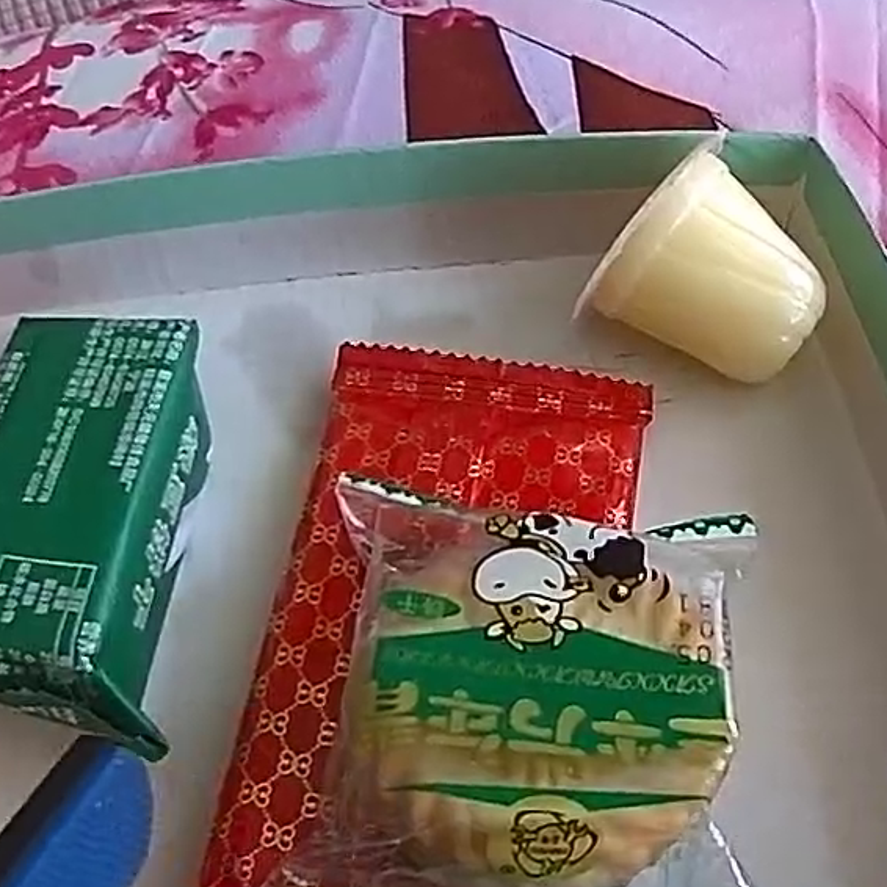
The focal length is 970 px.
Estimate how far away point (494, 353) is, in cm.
19.0
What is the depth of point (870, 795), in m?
0.14
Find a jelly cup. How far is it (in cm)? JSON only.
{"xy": [707, 279], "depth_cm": 16.8}
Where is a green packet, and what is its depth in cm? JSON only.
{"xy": [55, 517], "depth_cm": 13.7}
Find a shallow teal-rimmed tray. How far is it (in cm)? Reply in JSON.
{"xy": [290, 181], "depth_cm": 18.8}
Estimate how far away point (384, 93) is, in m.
0.24
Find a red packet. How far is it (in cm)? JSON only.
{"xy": [431, 453], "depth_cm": 16.5}
